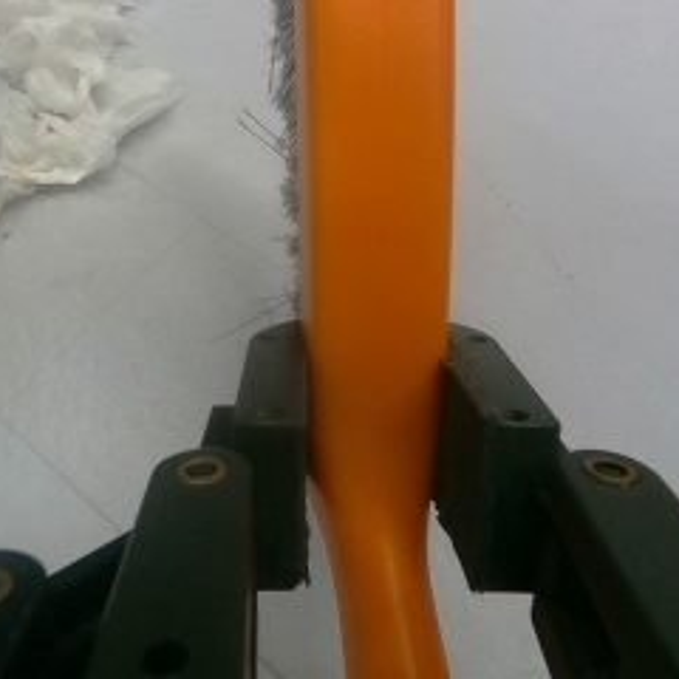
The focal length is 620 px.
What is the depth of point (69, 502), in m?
0.17
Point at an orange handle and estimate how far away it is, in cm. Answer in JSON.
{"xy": [374, 43], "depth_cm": 8.4}
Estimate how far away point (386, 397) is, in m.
0.09
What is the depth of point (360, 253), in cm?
8.9
